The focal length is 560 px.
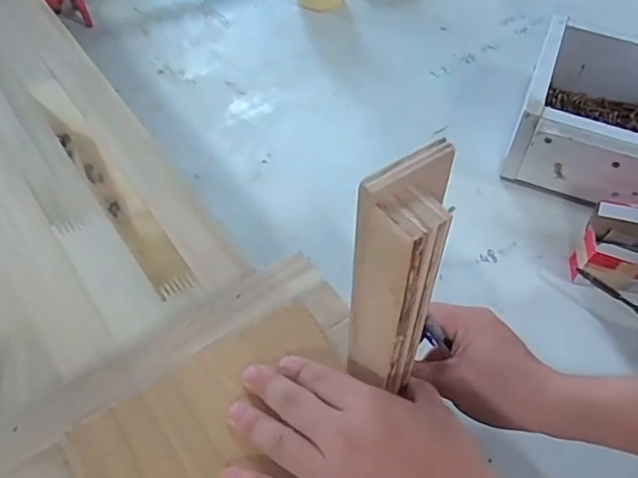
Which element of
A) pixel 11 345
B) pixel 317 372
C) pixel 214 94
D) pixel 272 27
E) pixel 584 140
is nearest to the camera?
pixel 317 372

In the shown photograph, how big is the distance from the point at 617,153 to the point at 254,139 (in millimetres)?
378

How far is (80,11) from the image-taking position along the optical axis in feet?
2.472

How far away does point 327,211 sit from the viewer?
56.8 cm

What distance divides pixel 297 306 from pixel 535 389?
16.9 centimetres

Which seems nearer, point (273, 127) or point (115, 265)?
point (115, 265)

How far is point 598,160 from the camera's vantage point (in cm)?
51.3

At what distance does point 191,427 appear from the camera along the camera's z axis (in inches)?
13.35

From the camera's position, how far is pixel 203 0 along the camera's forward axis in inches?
31.31

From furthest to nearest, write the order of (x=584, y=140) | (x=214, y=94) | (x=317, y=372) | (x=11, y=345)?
1. (x=214, y=94)
2. (x=584, y=140)
3. (x=11, y=345)
4. (x=317, y=372)

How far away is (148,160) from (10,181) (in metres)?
0.109

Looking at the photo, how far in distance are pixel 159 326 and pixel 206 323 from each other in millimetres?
33

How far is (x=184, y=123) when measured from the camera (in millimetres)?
648

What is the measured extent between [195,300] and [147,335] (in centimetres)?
4.0

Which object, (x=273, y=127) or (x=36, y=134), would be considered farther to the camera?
(x=273, y=127)

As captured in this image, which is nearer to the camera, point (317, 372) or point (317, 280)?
point (317, 372)

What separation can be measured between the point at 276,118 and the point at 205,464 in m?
0.422

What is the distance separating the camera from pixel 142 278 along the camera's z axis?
430 millimetres

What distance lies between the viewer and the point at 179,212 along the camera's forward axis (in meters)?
0.473

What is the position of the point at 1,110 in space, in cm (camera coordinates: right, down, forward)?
(-28.9, -11.8, 53.7)

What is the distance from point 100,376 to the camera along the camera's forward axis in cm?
37.1

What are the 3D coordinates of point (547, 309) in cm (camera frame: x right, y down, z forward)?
(21.6, 6.7, 50.9)

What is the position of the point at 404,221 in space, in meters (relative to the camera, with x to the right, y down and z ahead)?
(0.035, -0.007, 0.224)
